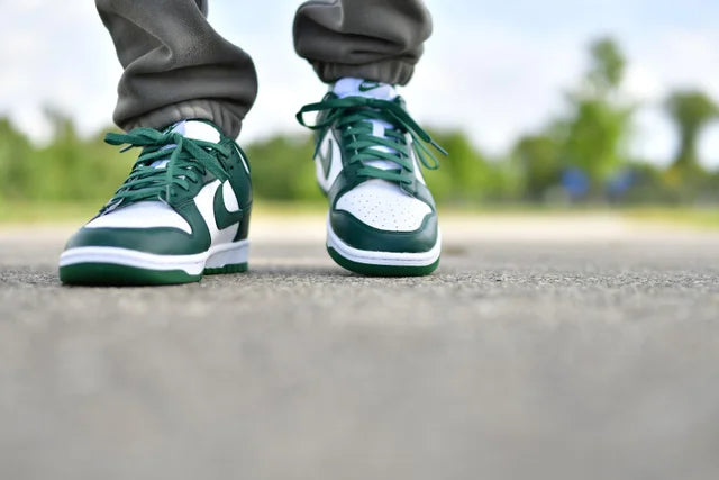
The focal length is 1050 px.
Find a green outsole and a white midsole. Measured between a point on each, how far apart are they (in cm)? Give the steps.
Green outsole: pixel (132, 274), depth ~ 91.4 cm
White midsole: pixel (161, 261), depth ~ 92.8 cm
Offset in the image plane ~ 2.6 cm
Depth offset = 92.8 - 91.4 = 1.4 cm
Straight-line distance = sqrt(offset in the image plane**2 + depth offset**2) = sqrt(2.6**2 + 1.4**2) = 3.0 cm
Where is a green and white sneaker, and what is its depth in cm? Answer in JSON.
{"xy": [374, 181], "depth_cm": 108.7}
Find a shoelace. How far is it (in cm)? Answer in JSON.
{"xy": [367, 143], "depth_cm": 110.5}
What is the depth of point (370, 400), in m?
0.654
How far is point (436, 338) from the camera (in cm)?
71.1
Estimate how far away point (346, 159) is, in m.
1.120
